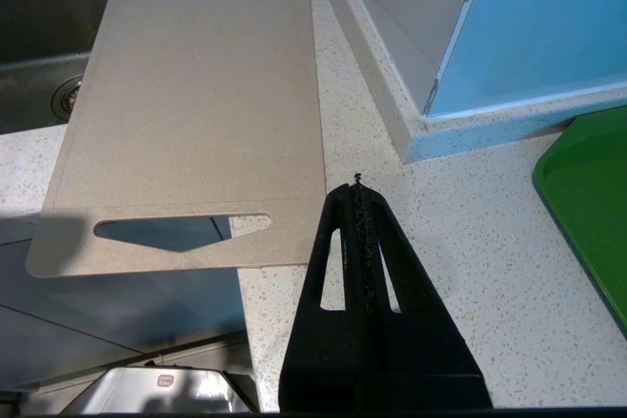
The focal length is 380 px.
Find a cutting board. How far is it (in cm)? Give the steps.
Position in the image: (192, 143)
Edge pixels: (64, 138), (321, 138)
Apparent span = 321 − 64 = 257 px
Actual span ≈ 25.5 cm
Depth = focal length × actual span / apparent span = 380 × 25.5 / 257 = 37.7 cm
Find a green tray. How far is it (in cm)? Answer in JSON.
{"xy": [612, 167], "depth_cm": 37.0}
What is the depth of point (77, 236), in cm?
32.2
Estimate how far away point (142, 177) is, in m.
0.349
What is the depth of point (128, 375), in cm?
85.5
